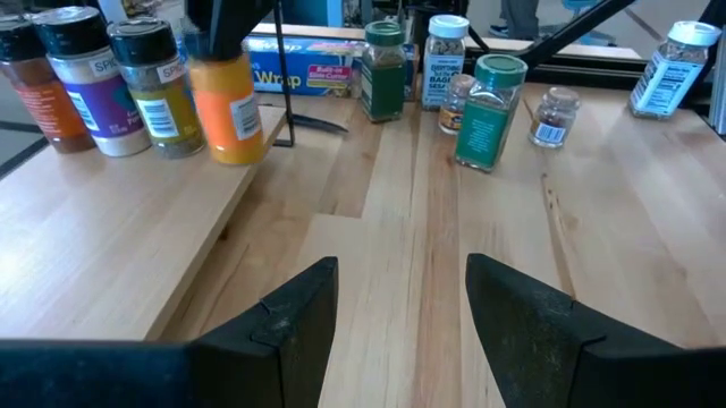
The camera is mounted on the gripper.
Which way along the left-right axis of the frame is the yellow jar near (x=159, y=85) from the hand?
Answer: Left
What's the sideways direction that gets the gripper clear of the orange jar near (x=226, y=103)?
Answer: Right
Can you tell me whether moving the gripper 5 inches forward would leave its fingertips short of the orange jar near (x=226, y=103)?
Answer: Yes
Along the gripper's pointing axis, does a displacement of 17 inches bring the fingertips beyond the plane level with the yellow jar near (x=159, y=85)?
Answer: Yes
